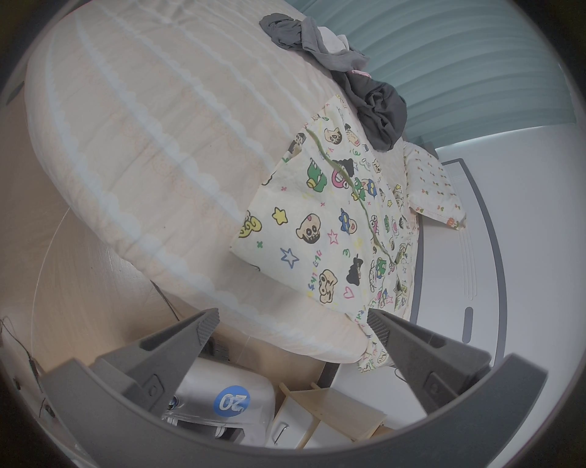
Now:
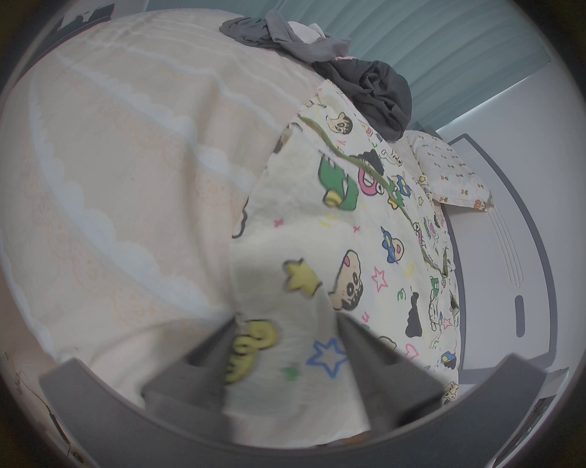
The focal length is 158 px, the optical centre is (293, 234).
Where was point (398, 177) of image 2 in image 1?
[369, 181]
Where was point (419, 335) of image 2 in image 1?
[356, 284]
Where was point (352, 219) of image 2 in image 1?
[320, 198]
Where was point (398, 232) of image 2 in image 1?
[354, 215]
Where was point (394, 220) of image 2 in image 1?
[353, 207]
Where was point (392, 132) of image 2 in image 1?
[382, 144]
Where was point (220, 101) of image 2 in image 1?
[260, 112]
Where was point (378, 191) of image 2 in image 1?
[344, 186]
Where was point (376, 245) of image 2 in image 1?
[335, 217]
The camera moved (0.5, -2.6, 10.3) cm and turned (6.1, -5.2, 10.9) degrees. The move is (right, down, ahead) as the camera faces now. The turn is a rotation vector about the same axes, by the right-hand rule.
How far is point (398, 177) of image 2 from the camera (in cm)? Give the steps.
Same point in image 1: (369, 181)
Lens distortion: too large to triangulate
Estimated depth ≈ 23.6 cm
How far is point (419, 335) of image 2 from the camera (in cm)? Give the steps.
Same point in image 1: (356, 284)
Lens distortion: too large to triangulate
Estimated depth ≈ 13.7 cm
